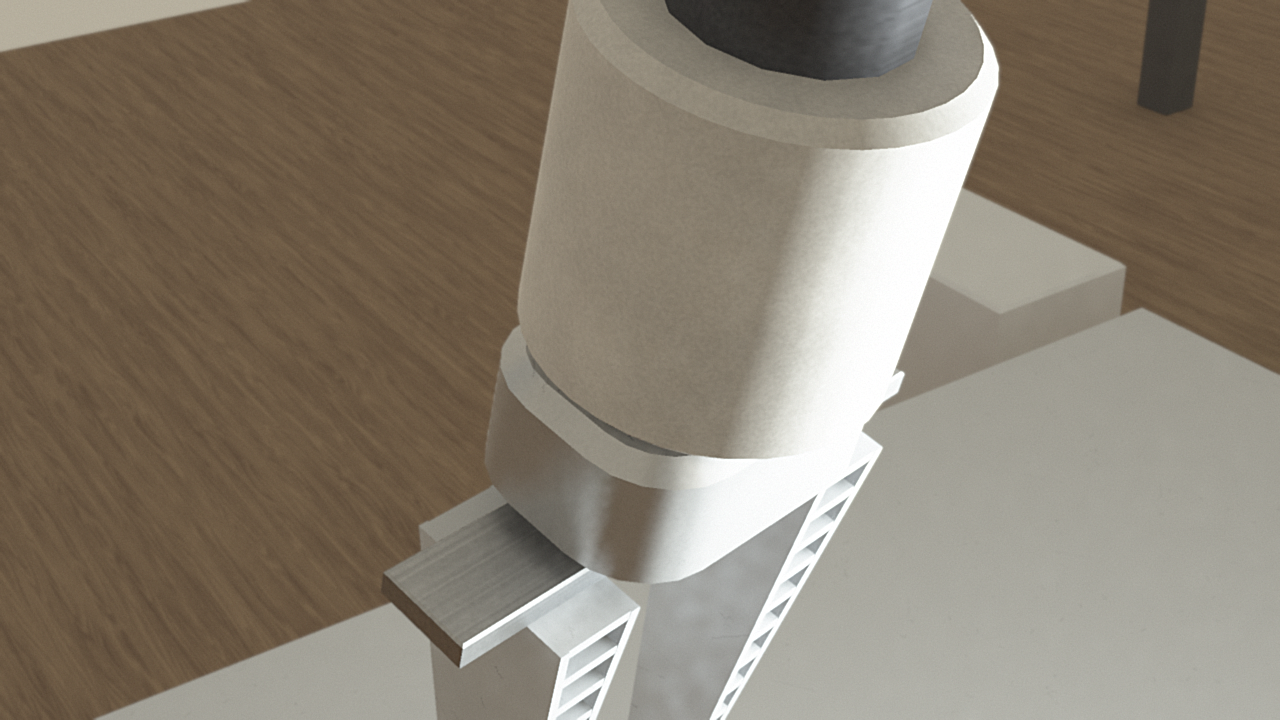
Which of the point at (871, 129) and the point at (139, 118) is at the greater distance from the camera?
The point at (139, 118).

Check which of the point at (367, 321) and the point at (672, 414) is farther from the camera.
The point at (367, 321).

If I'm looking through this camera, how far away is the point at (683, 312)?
Approximately 0.26 m.

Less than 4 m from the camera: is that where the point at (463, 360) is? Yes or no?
Yes.

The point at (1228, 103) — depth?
Approximately 3.54 m.

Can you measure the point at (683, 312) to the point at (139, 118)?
Approximately 3.56 m.

